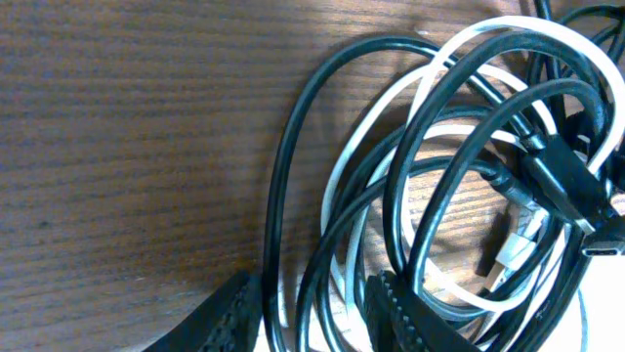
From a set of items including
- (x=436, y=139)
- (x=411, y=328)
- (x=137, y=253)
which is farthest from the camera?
(x=436, y=139)

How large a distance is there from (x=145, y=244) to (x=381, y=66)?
0.09 metres

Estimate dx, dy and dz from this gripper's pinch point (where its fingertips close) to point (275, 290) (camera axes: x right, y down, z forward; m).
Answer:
(-0.011, 0.001, 0.002)

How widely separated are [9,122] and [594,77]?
6.75 inches

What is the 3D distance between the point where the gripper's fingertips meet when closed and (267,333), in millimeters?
21

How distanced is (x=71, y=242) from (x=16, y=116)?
0.104 feet

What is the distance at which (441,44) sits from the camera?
114mm

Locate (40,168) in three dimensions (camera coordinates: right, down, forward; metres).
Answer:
(-0.064, -0.002, 0.074)

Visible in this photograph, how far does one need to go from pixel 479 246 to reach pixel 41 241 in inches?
5.89

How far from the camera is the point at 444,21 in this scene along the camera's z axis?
0.11m

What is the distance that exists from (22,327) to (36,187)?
35mm

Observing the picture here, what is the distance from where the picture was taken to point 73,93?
7.4 cm

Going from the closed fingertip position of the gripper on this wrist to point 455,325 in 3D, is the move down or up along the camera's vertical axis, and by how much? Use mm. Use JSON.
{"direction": "down", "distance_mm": 21}

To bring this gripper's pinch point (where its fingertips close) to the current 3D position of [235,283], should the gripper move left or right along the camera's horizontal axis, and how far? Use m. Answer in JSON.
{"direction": "left", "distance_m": 0.019}

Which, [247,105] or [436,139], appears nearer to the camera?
[247,105]

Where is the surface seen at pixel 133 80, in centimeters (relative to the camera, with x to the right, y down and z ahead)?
(-4.5, -2.4, 7.8)

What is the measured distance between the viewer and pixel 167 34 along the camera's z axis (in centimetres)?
8.0

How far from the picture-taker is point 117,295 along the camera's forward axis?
0.08 m

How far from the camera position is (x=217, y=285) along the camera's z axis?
0.09 meters

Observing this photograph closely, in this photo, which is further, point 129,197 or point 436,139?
point 436,139

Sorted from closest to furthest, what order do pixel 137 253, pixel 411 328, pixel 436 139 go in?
pixel 411 328
pixel 137 253
pixel 436 139

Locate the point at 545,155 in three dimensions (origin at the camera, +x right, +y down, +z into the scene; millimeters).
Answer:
(78, -7, 106)

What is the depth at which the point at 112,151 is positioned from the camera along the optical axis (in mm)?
79

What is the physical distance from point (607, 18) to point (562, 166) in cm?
9.3

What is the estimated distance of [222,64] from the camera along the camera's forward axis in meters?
0.09

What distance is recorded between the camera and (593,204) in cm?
10.1

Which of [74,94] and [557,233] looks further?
[557,233]
